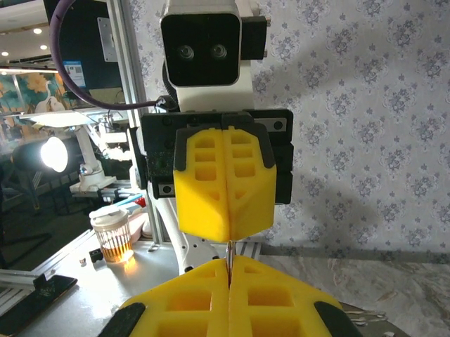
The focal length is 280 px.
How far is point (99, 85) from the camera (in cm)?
76.1
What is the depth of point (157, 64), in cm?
67.5
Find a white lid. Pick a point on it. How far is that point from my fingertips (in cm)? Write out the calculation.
Where the fingertips would meet: pixel (229, 272), depth ~ 9.3 cm
White lid: pixel (110, 218), depth ~ 68.6 cm
Ahead = object depth - fingertip depth = 68.6 - 9.3 = 59.3 cm
Right of the fingertips ~ -29.0 cm
Down from the fingertips ~ 9.0 cm
Total distance = sqrt(ahead**2 + right**2 + down**2) = sqrt(59.3**2 + (-29.0)**2 + 9.0**2) = 66.6 cm
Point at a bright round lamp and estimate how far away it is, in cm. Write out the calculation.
Location: (50, 154)
Edge pixels: (43, 144), (67, 165)
Size in the image = sqrt((67 - 43)**2 + (165 - 144)**2) = 32 px
Real size ~ 11.1 cm
Depth = focal length * real size / size in the image = 280 * 11.1 / 32 = 97.1 cm
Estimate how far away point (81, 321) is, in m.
0.538
